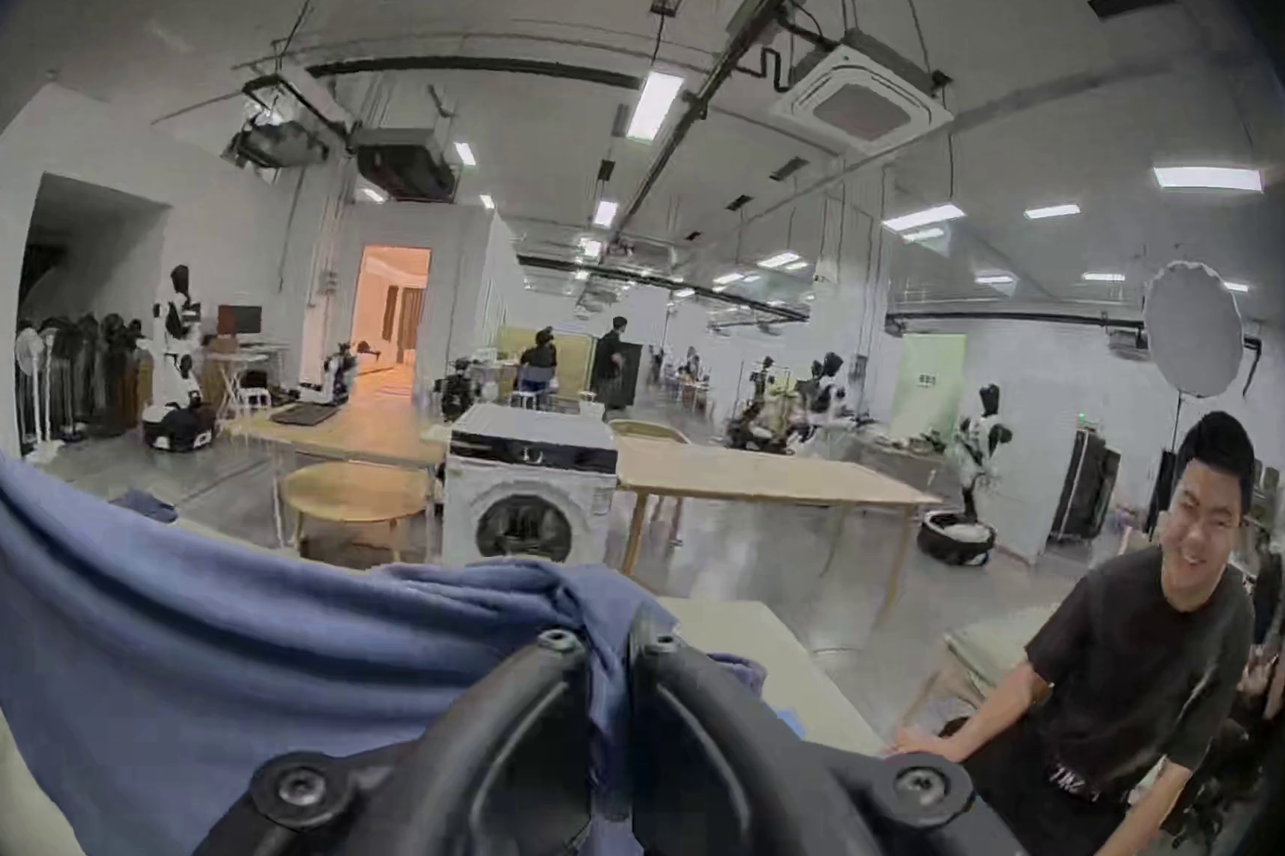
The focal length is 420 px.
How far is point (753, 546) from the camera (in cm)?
291.4
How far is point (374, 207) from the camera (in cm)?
520.6
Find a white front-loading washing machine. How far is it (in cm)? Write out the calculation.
Location: (528, 477)
Endpoints: (444, 483), (615, 488)
Size in the image = sqrt((615 - 444)^2 + (488 - 483)^2) = 171 px
Physical size: about 58.6 cm
Depth = focal length * physical size / size in the image = 420 * 58.6 / 171 = 143.9 cm
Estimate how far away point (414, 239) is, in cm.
545.9
